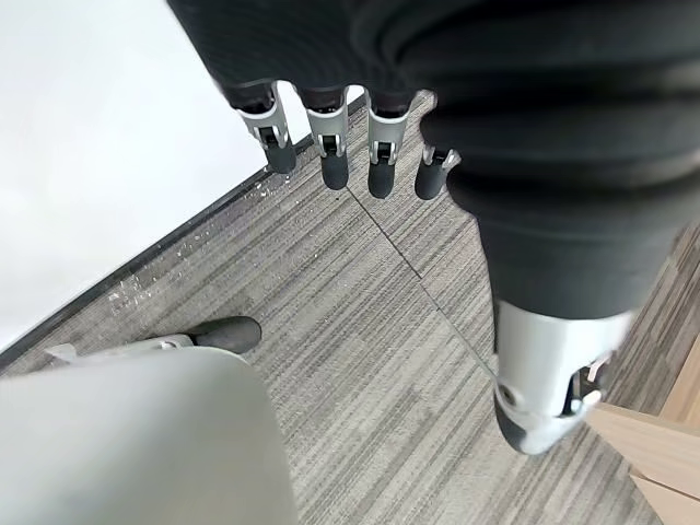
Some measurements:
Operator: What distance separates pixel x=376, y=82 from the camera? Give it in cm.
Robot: 7.5
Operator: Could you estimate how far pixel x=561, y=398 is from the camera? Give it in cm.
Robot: 7.3
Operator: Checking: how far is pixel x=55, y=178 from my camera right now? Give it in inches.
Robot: 13.1
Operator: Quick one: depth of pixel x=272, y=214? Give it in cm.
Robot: 61.8
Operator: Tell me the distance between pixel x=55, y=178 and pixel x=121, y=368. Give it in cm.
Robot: 30.5
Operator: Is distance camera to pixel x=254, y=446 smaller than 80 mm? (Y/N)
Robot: N
